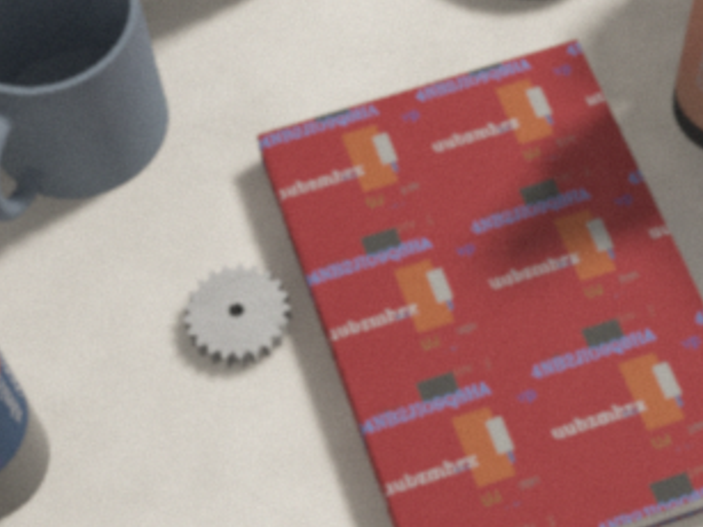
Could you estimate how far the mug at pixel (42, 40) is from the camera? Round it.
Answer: 30 inches
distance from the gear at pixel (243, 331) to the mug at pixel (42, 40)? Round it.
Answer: 7 inches
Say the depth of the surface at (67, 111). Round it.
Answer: 27 inches
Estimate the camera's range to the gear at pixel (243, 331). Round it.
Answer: 27 inches
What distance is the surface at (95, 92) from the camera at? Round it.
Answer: 27 inches
